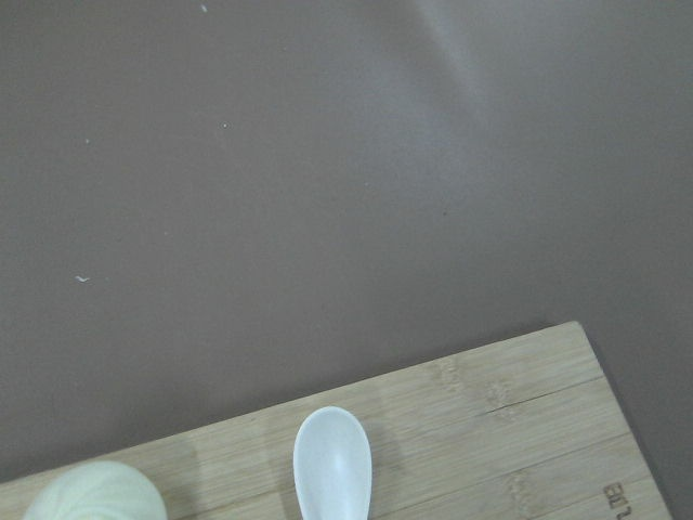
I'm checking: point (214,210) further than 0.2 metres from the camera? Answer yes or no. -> Yes
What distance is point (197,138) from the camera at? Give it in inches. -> Its depth is about 13.0 inches.
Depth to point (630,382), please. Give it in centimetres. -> Close to 29.2 centimetres.
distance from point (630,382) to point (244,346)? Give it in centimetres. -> The distance is about 22.4 centimetres.
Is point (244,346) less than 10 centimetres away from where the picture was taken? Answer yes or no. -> No
